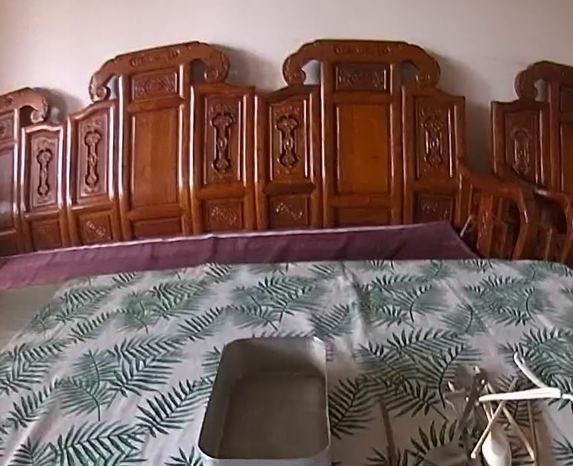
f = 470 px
Looking through the camera, pixel (392,34) is about 1.53 metres away.
Of pixel (525,263) and pixel (256,30), the shallower in depth is pixel (525,263).
The camera sees pixel (424,21) at a depth of 1.51 metres.
